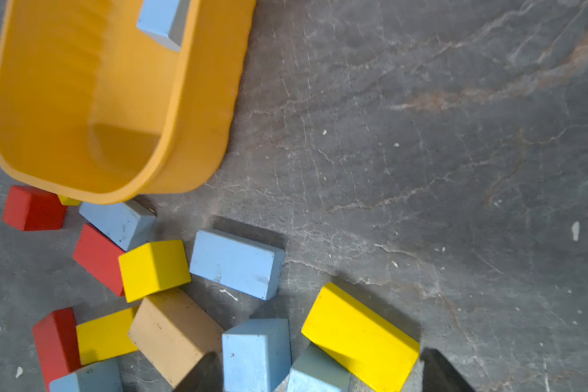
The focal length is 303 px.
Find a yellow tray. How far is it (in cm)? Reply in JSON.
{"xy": [202, 87], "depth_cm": 17.2}
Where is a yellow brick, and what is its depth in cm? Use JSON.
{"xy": [358, 341], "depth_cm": 16.6}
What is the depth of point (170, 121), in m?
0.153
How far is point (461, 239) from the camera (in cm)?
16.7
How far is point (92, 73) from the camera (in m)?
0.253
